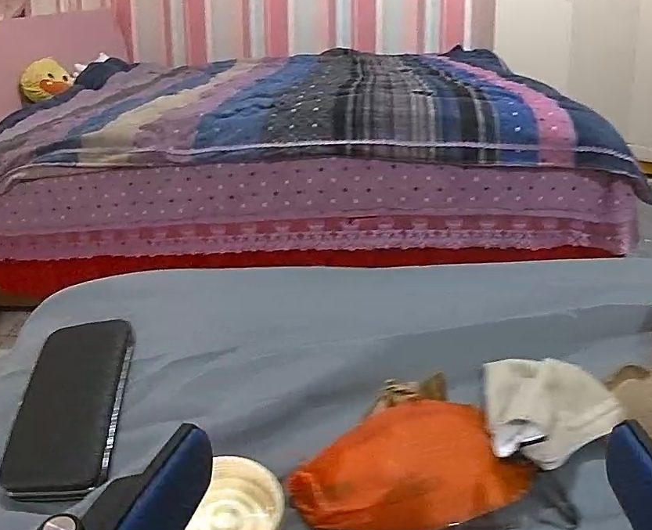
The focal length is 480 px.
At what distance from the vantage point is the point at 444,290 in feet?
1.22

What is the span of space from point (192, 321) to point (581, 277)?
0.32 metres

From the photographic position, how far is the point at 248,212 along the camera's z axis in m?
1.07

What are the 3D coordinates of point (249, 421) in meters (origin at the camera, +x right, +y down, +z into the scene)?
(-0.046, 0.088, 0.266)

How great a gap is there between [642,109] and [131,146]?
239.6 cm

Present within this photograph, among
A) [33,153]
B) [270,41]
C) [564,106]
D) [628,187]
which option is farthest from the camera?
[270,41]

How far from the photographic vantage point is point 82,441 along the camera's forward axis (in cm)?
25.1

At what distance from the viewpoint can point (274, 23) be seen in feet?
8.72

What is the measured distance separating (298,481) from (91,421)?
0.14 meters

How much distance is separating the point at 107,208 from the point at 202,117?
0.32 meters

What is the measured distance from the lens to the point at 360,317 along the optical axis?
349mm

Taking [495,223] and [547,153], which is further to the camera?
[495,223]

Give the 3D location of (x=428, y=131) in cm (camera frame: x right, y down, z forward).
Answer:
(20.8, -28.3, 97.3)

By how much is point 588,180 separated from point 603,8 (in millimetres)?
1640

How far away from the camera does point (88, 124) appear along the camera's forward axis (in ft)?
3.98

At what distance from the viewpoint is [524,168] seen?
3.113 feet

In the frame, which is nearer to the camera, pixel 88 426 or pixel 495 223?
pixel 88 426

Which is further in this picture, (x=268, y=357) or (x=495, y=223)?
(x=495, y=223)

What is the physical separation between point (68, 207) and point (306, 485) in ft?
3.68

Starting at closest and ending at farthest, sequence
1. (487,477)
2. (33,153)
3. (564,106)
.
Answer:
(487,477) < (564,106) < (33,153)

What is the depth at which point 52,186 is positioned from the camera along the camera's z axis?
1.08 metres

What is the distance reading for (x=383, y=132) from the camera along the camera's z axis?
983mm

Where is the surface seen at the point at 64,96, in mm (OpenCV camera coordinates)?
(-1196, -751, 1850)
